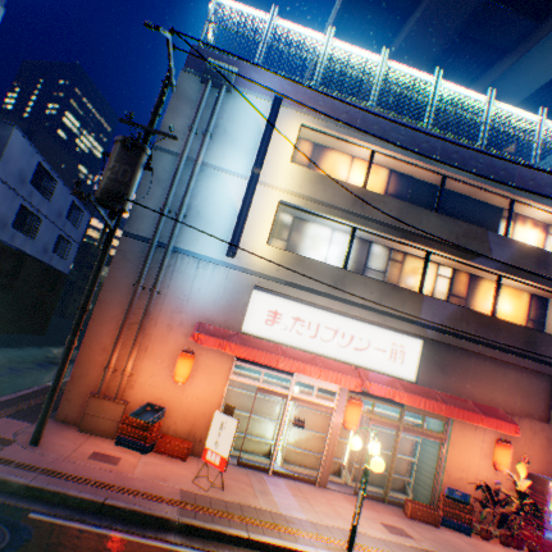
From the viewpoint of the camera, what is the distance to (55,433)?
10232 millimetres

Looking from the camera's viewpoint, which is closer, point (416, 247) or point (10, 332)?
point (416, 247)

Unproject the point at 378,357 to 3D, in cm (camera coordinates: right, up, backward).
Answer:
(336, -271, -1375)

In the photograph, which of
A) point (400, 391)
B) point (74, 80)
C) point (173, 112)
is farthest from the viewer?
point (74, 80)

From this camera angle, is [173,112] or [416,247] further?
[416,247]

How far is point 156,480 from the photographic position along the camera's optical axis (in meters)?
9.08

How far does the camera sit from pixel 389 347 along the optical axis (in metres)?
13.9

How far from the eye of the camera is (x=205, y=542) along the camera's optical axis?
24.2 feet

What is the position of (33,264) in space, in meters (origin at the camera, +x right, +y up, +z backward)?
(-17.86, 0.85, -29.40)

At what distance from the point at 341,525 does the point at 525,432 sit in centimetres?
811

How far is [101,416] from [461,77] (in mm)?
31348

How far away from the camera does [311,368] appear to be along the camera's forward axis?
12051 mm

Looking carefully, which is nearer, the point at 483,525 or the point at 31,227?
the point at 483,525

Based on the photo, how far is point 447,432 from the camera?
13.7m

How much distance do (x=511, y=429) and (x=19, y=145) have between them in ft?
89.0

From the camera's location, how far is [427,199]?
15982mm

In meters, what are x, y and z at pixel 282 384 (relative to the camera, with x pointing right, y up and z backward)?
(0.19, -3.86, -14.58)

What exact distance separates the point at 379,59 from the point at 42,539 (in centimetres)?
1692

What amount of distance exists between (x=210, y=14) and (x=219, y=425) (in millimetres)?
13716

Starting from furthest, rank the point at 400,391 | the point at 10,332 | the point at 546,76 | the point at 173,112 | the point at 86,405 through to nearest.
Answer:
the point at 10,332 > the point at 546,76 > the point at 173,112 > the point at 400,391 > the point at 86,405

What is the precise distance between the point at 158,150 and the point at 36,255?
21476 mm

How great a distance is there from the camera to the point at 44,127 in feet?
243

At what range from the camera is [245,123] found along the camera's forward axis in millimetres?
13856
